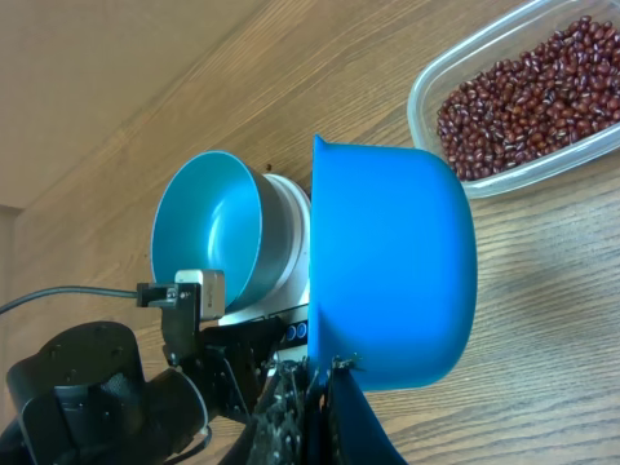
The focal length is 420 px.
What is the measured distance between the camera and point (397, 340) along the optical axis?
0.094 m

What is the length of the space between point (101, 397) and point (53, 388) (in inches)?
1.03

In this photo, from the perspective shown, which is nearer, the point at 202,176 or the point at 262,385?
the point at 262,385

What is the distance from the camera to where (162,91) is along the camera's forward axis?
2.270 feet

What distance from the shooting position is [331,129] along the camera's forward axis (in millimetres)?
461

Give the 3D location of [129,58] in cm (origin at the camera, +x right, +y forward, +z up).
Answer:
(-26.6, 62.4, 25.7)

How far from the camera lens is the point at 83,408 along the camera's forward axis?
0.249 metres

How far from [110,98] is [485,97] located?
60.9cm

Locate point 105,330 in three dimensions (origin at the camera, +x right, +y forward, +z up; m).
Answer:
(-0.135, 0.282, -0.065)

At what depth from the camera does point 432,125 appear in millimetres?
335

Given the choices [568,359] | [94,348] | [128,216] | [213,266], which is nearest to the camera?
[94,348]

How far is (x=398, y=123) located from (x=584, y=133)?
0.177 meters

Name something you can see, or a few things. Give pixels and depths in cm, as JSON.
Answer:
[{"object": "scoop", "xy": [393, 270], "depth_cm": 9.3}, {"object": "tub", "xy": [574, 158], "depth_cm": 25.1}, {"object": "beans", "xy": [535, 96], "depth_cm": 29.1}]

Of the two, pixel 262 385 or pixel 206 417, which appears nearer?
pixel 206 417

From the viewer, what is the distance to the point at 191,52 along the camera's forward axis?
0.630 m

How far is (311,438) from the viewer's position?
0.221ft

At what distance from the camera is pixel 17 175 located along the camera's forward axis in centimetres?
85.5

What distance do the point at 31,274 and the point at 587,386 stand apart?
3.304 feet
